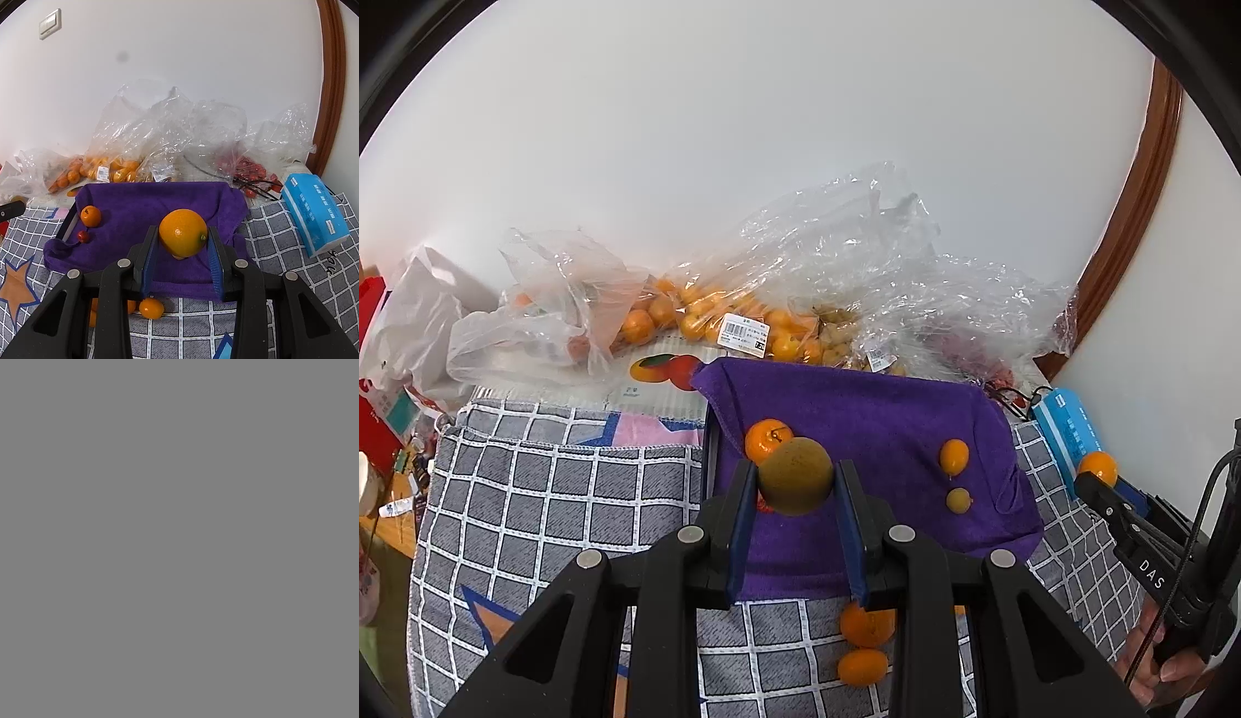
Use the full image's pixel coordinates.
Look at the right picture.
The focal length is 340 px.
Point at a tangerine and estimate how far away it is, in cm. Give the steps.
Location: (765, 438)
Endpoints: (744, 453), (784, 423)
Span in the image = √((784 - 744)² + (453 - 423)²) = 50 px
Physical span ≈ 4.0 cm
Depth = focal length × physical span / span in the image = 340 × 4.0 / 50 = 27.2 cm
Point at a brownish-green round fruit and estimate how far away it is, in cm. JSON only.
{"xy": [795, 475], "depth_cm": 10.9}
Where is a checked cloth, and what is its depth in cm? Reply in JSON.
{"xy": [552, 498], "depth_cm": 21.6}
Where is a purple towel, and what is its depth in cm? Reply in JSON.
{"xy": [855, 408], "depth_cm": 35.5}
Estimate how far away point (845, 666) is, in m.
0.170
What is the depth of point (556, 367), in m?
0.300
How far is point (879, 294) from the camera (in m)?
0.369
